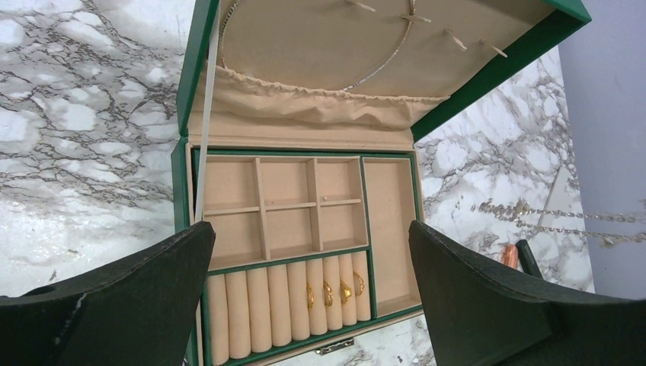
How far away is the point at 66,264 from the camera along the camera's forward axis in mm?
235

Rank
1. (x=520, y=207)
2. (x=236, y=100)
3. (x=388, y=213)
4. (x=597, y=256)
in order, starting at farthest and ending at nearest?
1. (x=597, y=256)
2. (x=520, y=207)
3. (x=388, y=213)
4. (x=236, y=100)

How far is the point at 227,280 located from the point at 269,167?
0.313 ft

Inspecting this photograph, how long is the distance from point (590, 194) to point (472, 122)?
14.98 inches

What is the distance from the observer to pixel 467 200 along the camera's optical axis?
473mm

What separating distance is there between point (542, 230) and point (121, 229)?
2.034ft

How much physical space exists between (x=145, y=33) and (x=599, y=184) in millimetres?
811

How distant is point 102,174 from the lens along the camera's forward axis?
252mm

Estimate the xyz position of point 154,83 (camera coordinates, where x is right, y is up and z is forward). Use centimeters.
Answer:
(-14.6, 8.8, 27.8)

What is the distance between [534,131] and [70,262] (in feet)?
2.246

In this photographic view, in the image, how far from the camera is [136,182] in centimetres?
26.4

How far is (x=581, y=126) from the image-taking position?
678 mm

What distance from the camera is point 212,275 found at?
0.232 m

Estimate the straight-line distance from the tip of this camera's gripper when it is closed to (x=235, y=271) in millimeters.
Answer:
117

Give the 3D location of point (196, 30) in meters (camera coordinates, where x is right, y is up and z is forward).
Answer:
(-0.066, 0.080, 0.166)

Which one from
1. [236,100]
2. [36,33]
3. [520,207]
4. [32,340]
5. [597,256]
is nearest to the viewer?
[32,340]

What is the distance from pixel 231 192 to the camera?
0.257 meters

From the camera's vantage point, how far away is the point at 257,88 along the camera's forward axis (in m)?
0.217

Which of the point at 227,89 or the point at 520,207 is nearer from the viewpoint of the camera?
the point at 227,89

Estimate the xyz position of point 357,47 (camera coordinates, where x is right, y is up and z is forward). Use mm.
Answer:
(20, 90, 213)

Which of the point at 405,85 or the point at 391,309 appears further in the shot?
the point at 391,309

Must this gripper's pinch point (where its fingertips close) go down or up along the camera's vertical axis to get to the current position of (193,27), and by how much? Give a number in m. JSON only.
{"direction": "up", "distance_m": 0.103}

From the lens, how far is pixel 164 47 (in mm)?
286

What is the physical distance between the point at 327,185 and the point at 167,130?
146mm

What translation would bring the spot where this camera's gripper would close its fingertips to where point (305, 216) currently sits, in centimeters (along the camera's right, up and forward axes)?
(-1.0, -0.6, 13.3)

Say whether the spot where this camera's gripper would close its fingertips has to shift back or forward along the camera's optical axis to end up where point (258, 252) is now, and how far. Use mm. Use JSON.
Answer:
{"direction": "forward", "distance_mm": 108}
